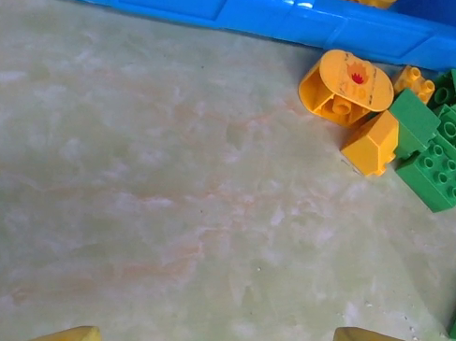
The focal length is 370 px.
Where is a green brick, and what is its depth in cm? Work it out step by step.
Location: (419, 123)
Endpoints: (411, 91), (418, 150)
Size in pixels = sqrt((418 - 411)^2 + (150 - 91)^2) = 59 px
Real size ≈ 4.7 cm
Depth = focal length * real size / size in pixels = 370 * 4.7 / 59 = 29.5 cm
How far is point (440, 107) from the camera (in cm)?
29.9
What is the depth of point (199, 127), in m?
0.257
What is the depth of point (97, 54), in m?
0.248
